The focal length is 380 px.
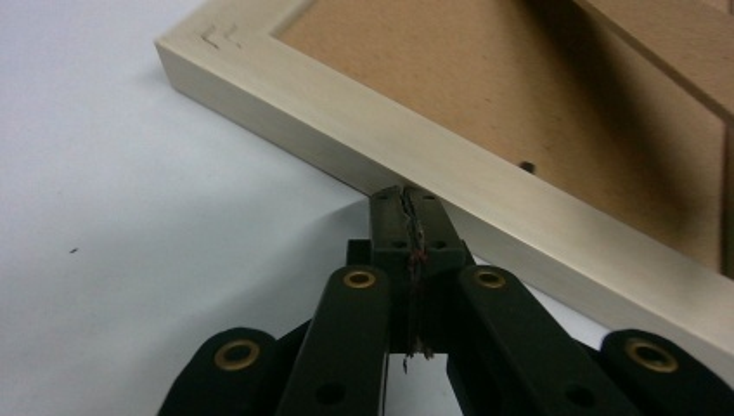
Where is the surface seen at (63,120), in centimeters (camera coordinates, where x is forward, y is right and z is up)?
(11.3, -9.3, 2.7)

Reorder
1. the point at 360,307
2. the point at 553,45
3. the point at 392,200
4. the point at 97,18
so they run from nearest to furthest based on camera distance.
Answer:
1. the point at 360,307
2. the point at 392,200
3. the point at 97,18
4. the point at 553,45

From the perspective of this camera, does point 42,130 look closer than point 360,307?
No

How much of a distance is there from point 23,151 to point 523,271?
14.6 centimetres

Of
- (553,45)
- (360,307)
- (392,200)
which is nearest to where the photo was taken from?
(360,307)

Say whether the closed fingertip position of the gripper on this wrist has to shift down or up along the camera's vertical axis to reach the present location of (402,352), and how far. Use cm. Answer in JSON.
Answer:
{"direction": "down", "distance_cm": 2.9}

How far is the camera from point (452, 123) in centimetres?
13.8

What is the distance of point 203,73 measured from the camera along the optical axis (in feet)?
0.377

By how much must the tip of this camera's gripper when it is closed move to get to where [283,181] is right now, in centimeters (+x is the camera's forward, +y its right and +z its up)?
(0.5, -3.6, 1.0)

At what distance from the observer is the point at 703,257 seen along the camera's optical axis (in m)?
0.125

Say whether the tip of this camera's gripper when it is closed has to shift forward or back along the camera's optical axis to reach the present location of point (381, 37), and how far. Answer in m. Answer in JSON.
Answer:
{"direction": "forward", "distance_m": 0.041}

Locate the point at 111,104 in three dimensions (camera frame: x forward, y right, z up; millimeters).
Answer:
(119, -81, 33)

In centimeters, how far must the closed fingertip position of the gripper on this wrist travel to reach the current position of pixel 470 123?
5.2

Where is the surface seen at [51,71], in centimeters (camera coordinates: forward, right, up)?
(12.0, -10.2, 4.4)

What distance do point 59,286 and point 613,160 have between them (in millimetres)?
185

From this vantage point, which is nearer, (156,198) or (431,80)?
(156,198)

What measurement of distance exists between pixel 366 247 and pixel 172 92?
88mm

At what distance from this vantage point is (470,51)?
16.2 cm

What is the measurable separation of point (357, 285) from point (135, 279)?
0.064 metres

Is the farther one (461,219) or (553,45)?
(553,45)

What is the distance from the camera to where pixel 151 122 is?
0.118 m

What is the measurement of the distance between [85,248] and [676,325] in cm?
15.4

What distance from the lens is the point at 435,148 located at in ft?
0.339

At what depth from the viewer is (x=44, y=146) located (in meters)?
0.109

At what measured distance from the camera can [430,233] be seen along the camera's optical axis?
0.266 feet

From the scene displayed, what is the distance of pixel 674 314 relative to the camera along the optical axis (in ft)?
0.313

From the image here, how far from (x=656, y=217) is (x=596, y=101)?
0.193 ft
